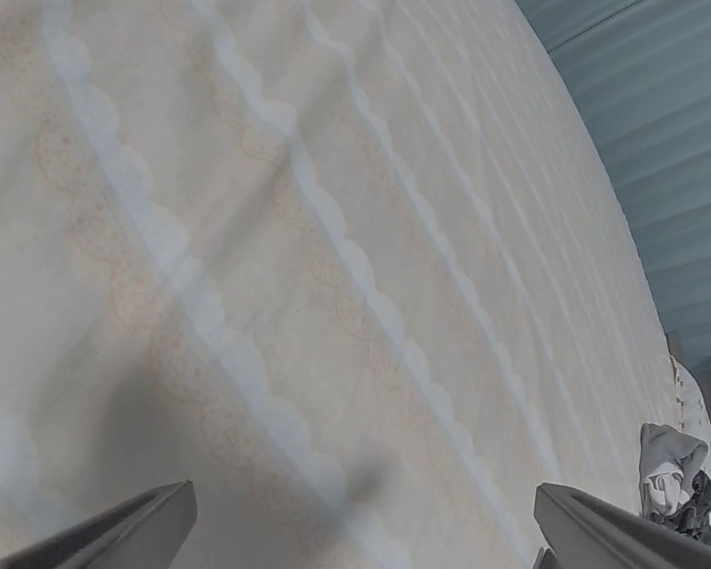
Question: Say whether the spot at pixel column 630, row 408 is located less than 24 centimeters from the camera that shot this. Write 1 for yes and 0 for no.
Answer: 0

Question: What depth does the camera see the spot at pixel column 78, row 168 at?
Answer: 10.7 centimeters.

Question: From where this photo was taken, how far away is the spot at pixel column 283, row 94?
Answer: 17.5 centimeters.

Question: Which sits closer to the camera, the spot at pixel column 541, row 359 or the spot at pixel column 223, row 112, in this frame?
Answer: The spot at pixel column 223, row 112.

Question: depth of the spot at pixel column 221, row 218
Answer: 13.6 centimeters.

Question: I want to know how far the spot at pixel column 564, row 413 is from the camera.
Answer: 29.9 centimeters.

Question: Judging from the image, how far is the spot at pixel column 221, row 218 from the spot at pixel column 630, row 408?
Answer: 65.3 centimeters.

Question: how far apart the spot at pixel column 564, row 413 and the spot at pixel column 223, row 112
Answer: 34.8 centimeters.

